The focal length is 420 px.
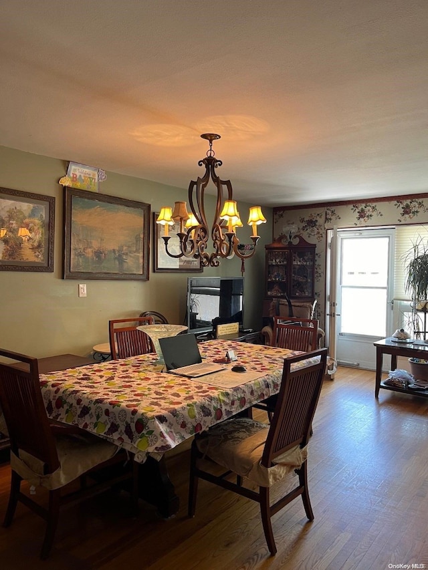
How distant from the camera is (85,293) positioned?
384cm

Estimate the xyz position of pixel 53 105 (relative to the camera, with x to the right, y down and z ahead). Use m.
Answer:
(-0.92, -1.03, 2.42)

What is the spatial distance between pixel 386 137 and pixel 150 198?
2417 millimetres

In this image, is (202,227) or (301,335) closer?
(202,227)

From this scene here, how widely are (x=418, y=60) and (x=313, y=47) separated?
19.6 inches

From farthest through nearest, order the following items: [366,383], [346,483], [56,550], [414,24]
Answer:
[366,383], [346,483], [56,550], [414,24]

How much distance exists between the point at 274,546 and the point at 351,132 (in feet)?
8.13

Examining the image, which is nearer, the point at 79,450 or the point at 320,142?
the point at 79,450

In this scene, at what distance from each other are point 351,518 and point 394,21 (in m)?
2.36

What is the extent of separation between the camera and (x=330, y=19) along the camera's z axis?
1565mm

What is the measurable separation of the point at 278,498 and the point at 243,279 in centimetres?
335

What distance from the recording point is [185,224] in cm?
287

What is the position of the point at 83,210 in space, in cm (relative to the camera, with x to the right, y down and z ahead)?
(-116, -67, 378)

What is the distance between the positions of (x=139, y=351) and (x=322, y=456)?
61.1 inches

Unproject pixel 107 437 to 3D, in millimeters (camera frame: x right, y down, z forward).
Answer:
(-465, 665, 1844)

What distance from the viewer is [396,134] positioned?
2846 millimetres

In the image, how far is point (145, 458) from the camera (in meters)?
1.77

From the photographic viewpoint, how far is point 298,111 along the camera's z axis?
2.46 m

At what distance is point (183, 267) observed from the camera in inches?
190

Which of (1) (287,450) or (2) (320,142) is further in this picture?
(2) (320,142)

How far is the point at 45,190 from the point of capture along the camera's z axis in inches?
138

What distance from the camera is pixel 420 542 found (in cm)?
209

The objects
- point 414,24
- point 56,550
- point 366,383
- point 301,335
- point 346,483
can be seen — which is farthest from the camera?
point 366,383
